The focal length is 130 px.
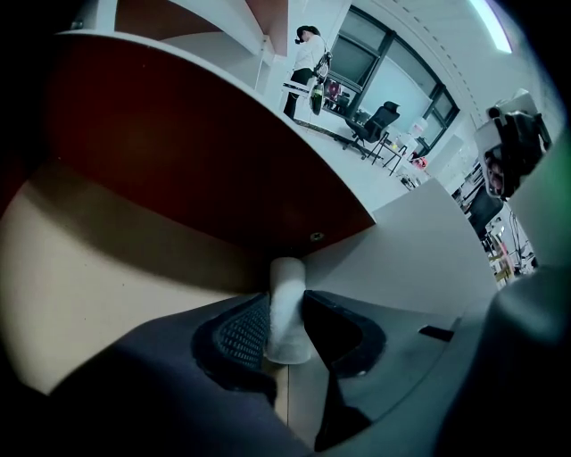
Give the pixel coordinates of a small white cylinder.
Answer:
[286, 303]

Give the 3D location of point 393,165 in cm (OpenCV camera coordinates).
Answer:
(240.1, -135.6, 238.1)

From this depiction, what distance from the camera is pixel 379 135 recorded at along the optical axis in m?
1.784

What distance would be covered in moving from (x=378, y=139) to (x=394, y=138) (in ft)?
1.342

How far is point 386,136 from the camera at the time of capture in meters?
1.824

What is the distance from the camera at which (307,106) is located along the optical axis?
2035 mm

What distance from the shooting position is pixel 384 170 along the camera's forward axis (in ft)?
7.277

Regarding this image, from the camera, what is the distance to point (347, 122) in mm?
1914

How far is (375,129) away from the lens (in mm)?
1678

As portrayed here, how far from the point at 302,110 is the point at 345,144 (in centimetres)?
110.0

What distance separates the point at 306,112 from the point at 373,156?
1.693 meters

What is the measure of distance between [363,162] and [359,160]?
0.256 feet

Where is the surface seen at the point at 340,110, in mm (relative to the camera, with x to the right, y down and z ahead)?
(1144, -2411, 2164)

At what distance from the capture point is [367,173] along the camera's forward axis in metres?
1.744

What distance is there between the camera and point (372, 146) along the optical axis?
7.550 ft
